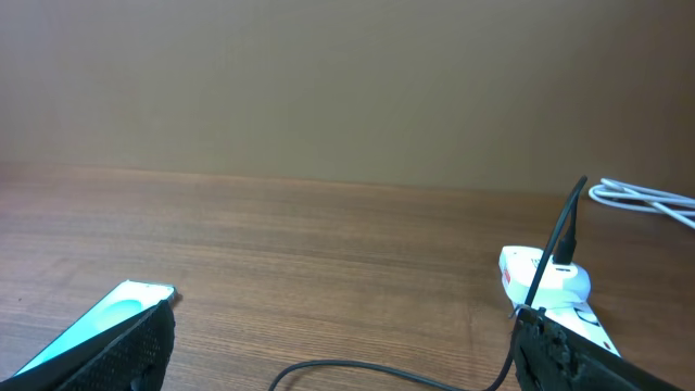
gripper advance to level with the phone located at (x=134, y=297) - 21.0 cm
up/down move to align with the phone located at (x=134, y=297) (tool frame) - down: 17.4 cm
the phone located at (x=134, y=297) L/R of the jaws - left
